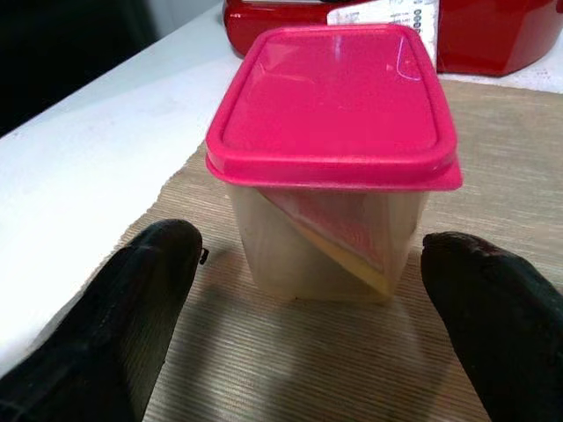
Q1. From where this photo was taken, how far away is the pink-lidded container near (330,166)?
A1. 7.9 cm

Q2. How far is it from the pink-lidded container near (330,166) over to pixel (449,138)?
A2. 2.8 cm

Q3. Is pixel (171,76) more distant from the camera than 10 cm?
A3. yes

